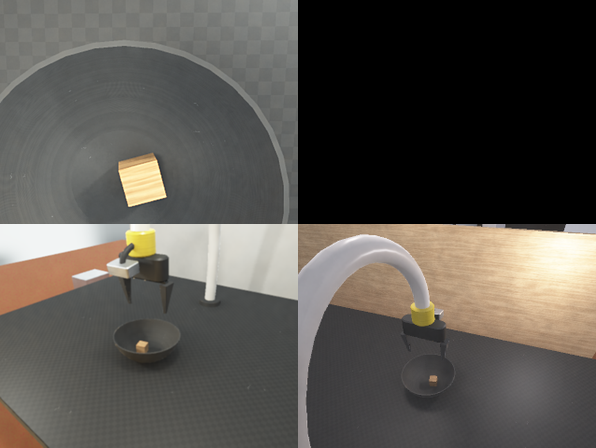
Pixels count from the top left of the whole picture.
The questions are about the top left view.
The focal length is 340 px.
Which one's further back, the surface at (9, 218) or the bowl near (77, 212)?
the bowl near (77, 212)
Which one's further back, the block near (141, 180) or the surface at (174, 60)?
the block near (141, 180)
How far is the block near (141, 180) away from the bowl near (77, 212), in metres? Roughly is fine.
approximately 0.06m
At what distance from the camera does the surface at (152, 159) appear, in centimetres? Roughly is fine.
approximately 23cm
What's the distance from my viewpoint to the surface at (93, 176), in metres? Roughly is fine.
approximately 0.25m
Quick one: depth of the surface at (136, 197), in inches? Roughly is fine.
approximately 9in
